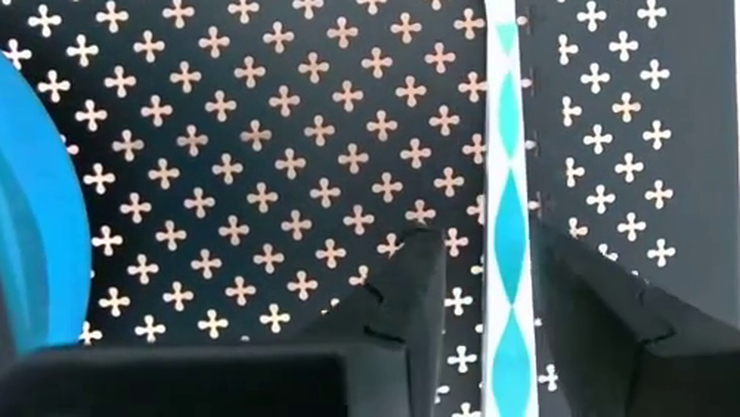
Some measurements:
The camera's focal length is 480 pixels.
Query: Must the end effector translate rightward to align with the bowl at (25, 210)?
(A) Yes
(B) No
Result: (B)
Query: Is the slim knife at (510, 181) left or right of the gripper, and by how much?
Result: right: 0.007 m
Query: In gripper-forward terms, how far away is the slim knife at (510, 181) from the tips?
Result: 0.013 m
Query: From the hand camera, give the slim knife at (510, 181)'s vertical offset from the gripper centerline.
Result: up: 0.009 m
